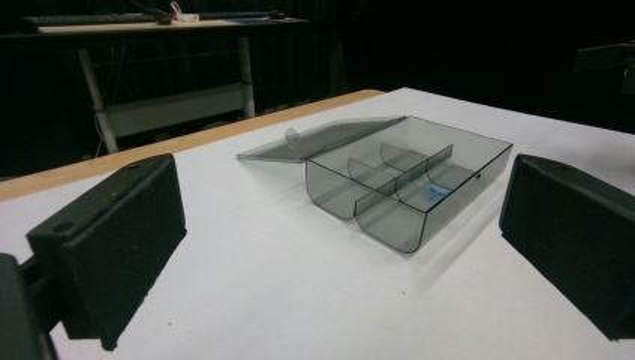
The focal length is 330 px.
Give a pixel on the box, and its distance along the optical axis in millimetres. (408, 176), 329 mm
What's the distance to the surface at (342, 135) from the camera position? 456 mm
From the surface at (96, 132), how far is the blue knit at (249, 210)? no blue knit in view
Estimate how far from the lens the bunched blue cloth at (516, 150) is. no bunched blue cloth in this image
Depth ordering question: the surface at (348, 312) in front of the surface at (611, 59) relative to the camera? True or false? true
